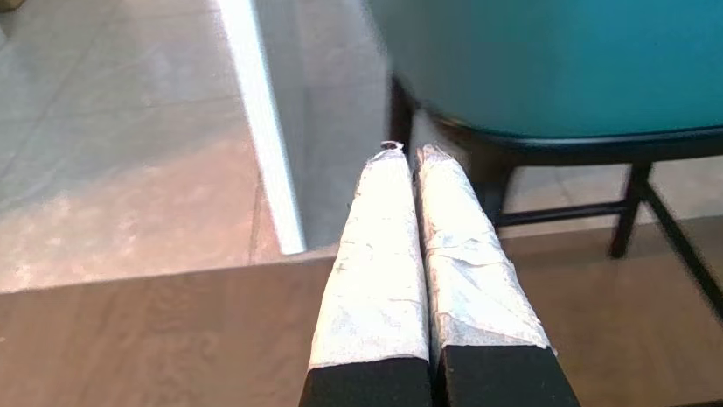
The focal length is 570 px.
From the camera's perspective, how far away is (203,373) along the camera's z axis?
87.0 centimetres

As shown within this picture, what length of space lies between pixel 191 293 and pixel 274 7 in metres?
0.499

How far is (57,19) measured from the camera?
1.952 meters

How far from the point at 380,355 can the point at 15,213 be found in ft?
4.339

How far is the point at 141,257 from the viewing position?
3.463 ft

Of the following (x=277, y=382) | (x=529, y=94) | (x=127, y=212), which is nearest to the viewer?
(x=529, y=94)

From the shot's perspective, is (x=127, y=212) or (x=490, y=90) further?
(x=127, y=212)

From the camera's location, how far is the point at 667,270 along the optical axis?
94.3cm

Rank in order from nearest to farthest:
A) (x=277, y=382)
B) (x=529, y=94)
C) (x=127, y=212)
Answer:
(x=529, y=94), (x=277, y=382), (x=127, y=212)

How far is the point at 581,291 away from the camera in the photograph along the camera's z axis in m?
0.926

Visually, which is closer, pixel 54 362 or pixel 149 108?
pixel 54 362

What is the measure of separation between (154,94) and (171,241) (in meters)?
0.607

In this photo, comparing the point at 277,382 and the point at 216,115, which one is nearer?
the point at 277,382

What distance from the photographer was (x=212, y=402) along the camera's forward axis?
2.736 ft

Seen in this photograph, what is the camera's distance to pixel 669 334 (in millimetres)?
856

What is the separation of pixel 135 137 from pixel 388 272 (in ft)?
4.589

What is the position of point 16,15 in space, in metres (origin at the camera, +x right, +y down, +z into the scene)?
(-1.236, -0.673, 2.005)

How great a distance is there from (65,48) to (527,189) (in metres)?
1.491

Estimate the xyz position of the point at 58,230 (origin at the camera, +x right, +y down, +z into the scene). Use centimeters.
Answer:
(-61.0, 5.4, 113.6)

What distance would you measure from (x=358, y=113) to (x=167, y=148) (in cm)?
45.5

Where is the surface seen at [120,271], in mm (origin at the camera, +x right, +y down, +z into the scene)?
(-440, 124, 1033)

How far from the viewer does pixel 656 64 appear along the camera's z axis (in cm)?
28.7

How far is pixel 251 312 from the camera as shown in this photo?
0.942 m
